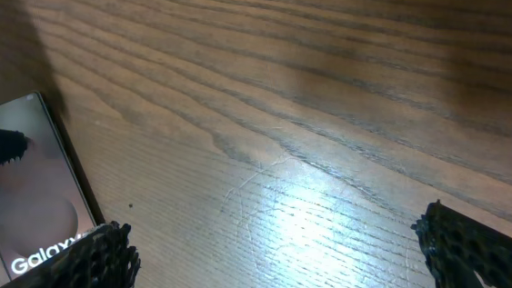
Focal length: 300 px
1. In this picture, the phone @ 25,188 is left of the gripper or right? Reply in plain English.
Should be left.
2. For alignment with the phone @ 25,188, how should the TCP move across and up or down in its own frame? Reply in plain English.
You'd move 7.6 inches to the left and 2.7 inches down.
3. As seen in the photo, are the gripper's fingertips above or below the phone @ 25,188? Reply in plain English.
The gripper's fingertips appear below the phone @ 25,188 in the photo.
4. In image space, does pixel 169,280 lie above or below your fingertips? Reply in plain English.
Pixel 169,280 appears below the fingertips in the picture.
